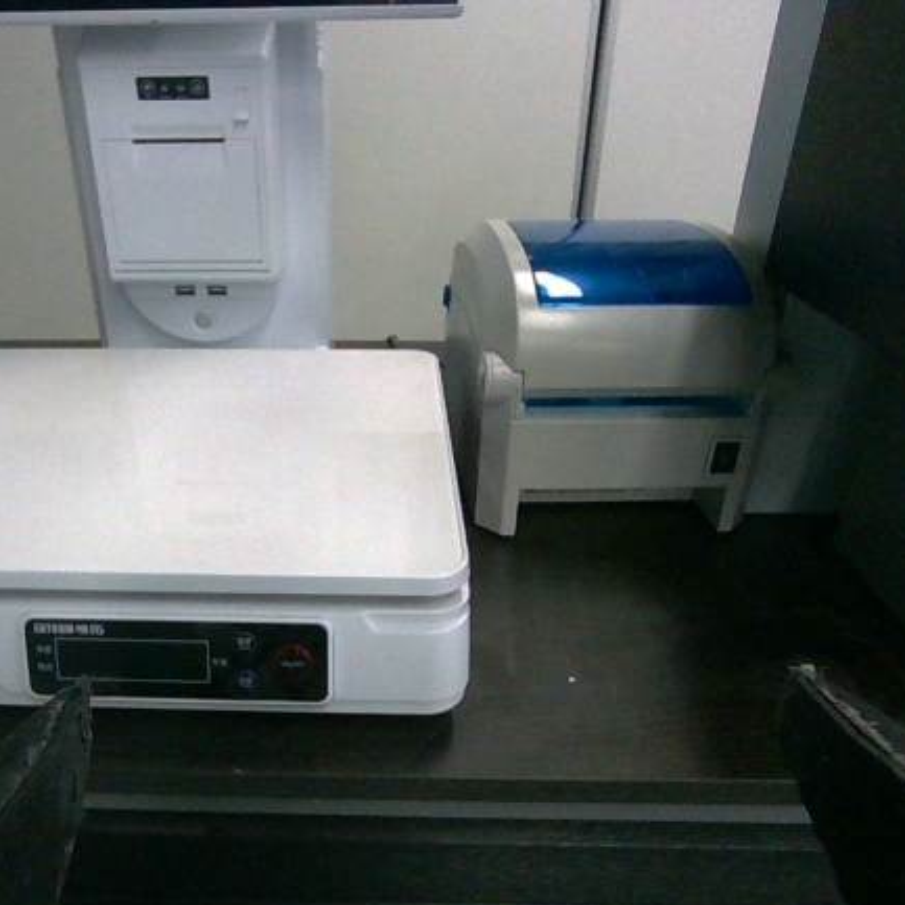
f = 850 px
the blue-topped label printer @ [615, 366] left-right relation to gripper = Right.
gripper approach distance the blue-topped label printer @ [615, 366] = 15.4 inches.
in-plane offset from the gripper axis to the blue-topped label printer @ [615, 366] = Right by 5.5 inches, down by 3.8 inches.
